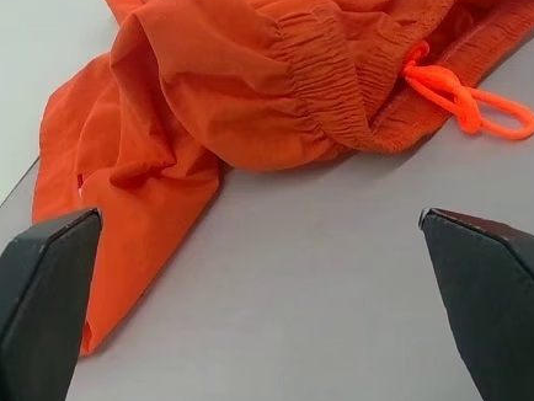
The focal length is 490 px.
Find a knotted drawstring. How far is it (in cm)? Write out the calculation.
Location: (427, 79)
Endpoints: (404, 61), (525, 138)
Span in pixels = sqrt((525 - 404)^2 + (138 - 61)^2) = 143 px
True span ≈ 6.3 cm
Distance from the camera = focal length * true span / span in pixels = 490 * 6.3 / 143 = 21.6 cm
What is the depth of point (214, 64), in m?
0.22
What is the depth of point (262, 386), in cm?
19.2
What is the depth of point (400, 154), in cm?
21.9
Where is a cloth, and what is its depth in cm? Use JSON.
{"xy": [262, 44], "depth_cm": 22.1}
